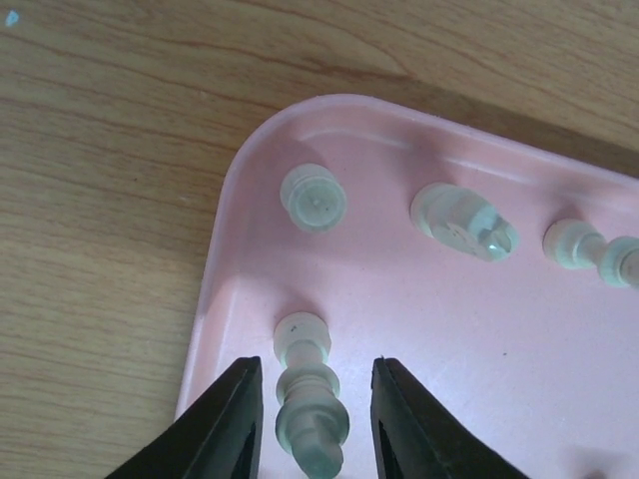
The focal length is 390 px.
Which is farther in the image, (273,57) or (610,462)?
(610,462)

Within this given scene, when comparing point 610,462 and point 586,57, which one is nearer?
point 586,57

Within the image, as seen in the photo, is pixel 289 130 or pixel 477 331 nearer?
pixel 289 130

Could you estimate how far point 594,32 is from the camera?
0.389 feet

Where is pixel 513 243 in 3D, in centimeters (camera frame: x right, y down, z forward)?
(4.5, 0.1, 8.8)

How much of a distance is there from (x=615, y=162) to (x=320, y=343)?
0.378ft

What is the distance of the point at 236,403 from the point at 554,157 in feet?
0.352

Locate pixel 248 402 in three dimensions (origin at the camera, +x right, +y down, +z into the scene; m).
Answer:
(-0.014, 0.034, 0.083)

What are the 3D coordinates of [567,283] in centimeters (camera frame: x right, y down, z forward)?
(8.9, 1.5, 13.6)

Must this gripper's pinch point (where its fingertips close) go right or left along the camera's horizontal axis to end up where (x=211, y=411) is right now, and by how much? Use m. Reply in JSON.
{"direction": "left", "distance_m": 0.018}

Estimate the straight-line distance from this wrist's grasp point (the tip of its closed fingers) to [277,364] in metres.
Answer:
0.039

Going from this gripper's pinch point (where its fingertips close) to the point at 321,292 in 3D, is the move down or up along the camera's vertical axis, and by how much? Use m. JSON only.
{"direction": "up", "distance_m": 0.018}

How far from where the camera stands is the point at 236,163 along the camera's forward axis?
103 millimetres

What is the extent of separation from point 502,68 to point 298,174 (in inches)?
2.81

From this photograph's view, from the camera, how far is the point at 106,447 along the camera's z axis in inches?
5.29

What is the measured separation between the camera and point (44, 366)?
0.125 m

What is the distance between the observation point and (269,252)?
12.1 centimetres

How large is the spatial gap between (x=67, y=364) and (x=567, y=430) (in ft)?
0.606

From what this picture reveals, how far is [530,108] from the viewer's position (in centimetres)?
12.2

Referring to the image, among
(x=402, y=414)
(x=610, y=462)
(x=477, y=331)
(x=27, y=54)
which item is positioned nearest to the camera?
(x=402, y=414)

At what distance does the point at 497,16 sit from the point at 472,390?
0.409ft

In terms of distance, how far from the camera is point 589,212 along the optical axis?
0.425 feet

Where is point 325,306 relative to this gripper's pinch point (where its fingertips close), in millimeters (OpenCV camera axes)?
(3, -13, 33)

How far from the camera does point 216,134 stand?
0.374ft

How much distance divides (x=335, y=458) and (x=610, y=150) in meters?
0.130

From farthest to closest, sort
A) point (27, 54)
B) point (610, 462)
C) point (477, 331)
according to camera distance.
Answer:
point (610, 462)
point (477, 331)
point (27, 54)

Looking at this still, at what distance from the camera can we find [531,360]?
0.142 metres
